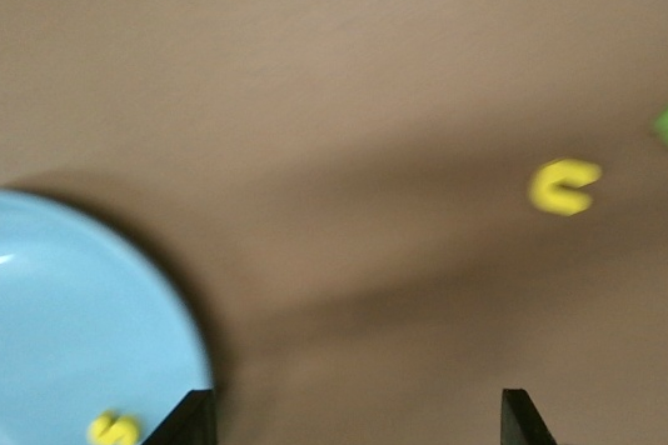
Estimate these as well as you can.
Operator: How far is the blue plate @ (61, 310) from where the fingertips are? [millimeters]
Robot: I'd put it at 185 millimeters.
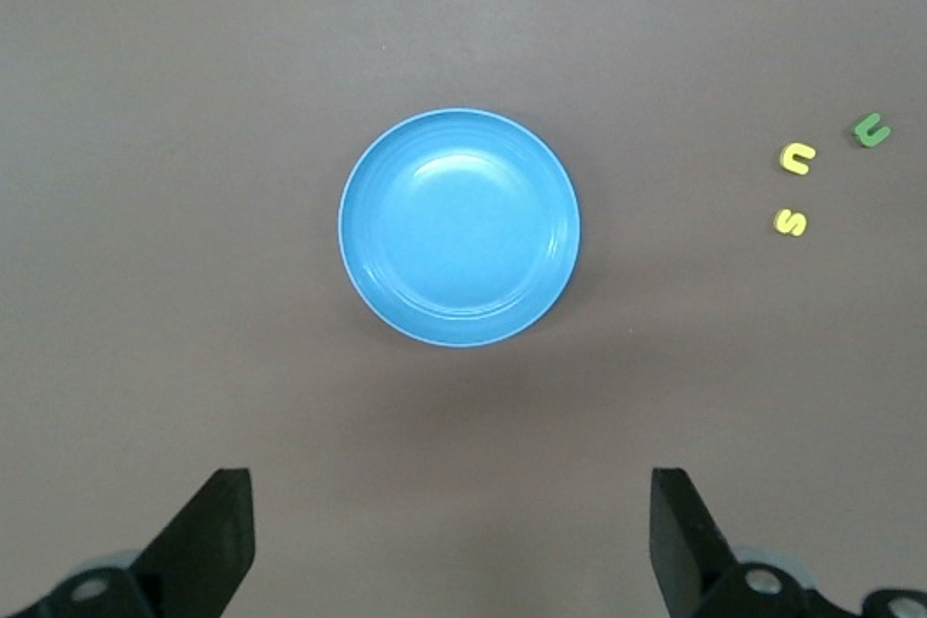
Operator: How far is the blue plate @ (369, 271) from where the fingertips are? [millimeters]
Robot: I'd put it at 415 millimeters.
